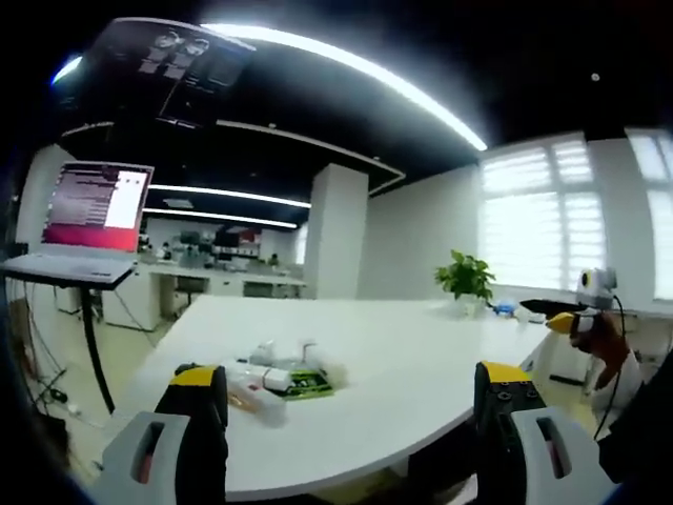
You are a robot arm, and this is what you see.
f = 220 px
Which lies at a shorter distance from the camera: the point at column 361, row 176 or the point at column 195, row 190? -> That's the point at column 361, row 176.
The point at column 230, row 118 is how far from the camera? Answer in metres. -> Maybe 2.16 m.
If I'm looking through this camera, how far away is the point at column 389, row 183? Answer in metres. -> Somewhere near 3.94 m.
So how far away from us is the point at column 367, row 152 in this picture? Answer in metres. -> 2.98 m from the camera.
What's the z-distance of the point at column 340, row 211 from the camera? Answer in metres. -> Approximately 3.35 m.
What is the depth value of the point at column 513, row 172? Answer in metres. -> I'd say 2.02 m.
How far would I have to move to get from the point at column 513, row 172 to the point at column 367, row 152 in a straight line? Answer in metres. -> 2.08 m or so.
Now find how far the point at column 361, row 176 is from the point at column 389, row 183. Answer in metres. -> Somewhere around 0.72 m.
